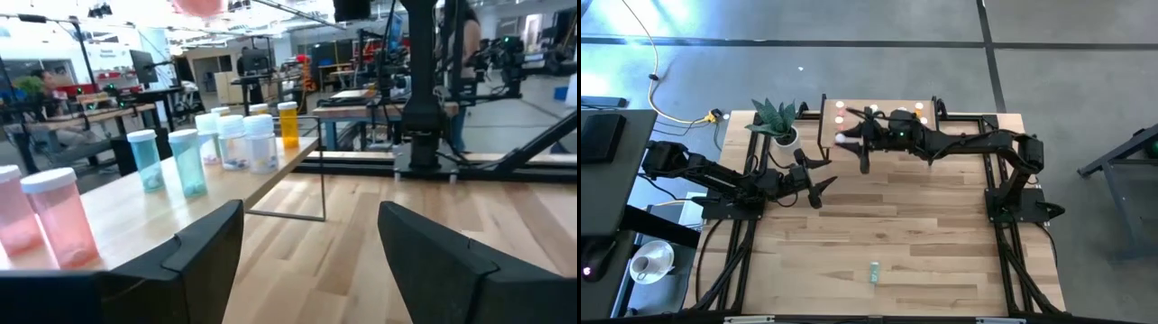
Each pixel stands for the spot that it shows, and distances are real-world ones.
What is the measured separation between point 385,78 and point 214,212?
1.72m

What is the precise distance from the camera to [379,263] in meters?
0.38

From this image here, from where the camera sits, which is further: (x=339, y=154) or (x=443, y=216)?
(x=339, y=154)

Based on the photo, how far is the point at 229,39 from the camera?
4.49 m

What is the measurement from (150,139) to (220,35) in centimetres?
473.6

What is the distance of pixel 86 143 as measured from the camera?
3.32m

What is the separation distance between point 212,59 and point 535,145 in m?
4.69

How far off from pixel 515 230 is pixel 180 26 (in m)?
5.11

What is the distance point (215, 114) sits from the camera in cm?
37.5

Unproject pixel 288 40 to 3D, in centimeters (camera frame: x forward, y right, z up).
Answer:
(438.3, -3.5, 187.5)

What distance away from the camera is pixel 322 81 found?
14.463 feet

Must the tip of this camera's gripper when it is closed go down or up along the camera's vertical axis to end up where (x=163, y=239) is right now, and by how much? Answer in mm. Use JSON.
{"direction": "down", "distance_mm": 36}

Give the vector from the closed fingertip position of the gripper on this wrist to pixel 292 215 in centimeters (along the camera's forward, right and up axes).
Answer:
(41.9, -0.6, -7.3)

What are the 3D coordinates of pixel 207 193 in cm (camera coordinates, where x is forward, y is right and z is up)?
(28.9, -8.2, -2.8)

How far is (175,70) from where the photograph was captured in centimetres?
449.1

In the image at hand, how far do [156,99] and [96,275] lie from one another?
14.533ft

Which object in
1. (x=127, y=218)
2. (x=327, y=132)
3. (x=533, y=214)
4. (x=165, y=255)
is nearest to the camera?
(x=165, y=255)

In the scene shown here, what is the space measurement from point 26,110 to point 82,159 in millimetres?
724

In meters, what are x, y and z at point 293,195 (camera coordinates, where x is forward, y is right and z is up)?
(0.614, 0.006, -0.066)

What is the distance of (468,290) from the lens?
6.2 centimetres

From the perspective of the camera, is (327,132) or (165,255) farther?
(327,132)

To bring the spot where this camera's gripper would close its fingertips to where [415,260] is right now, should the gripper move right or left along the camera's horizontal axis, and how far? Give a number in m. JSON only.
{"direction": "right", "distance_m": 0.025}

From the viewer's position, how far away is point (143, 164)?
0.991 feet

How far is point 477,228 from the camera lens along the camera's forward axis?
43.1 cm

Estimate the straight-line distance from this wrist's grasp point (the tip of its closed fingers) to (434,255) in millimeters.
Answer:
45

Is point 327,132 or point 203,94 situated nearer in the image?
point 327,132

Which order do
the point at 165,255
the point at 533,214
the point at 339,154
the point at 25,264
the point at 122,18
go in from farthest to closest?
the point at 122,18
the point at 339,154
the point at 533,214
the point at 25,264
the point at 165,255
